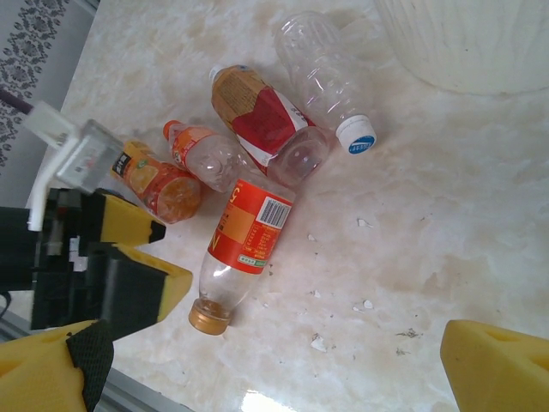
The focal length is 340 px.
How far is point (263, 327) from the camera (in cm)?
33.0
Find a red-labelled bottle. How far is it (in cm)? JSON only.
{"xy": [262, 120], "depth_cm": 31.6}
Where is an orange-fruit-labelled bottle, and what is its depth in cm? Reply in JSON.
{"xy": [159, 184], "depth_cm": 37.3}
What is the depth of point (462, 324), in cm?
8.5
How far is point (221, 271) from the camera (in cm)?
31.0
